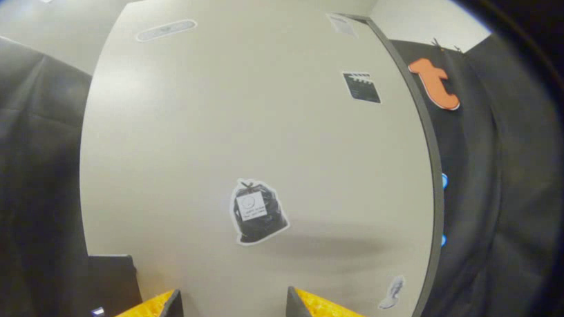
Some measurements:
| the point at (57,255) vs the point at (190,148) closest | The point at (190,148) |
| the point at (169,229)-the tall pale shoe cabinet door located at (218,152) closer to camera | The point at (169,229) |
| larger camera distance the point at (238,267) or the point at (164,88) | The point at (164,88) |
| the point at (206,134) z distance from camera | 15 cm |
